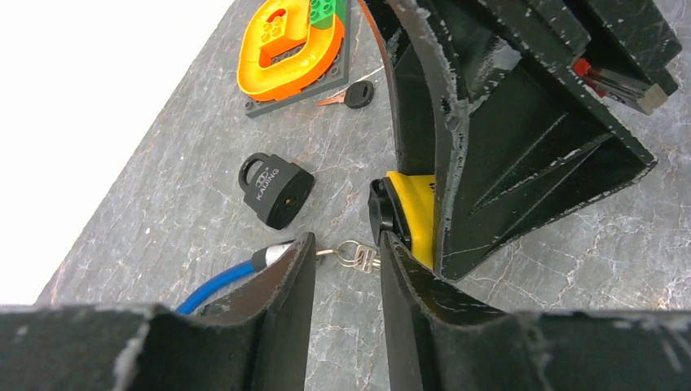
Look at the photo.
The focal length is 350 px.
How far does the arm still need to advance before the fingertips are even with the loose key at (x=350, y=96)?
0.194 m
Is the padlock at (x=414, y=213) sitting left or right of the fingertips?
right
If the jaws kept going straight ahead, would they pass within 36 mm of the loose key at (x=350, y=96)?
no
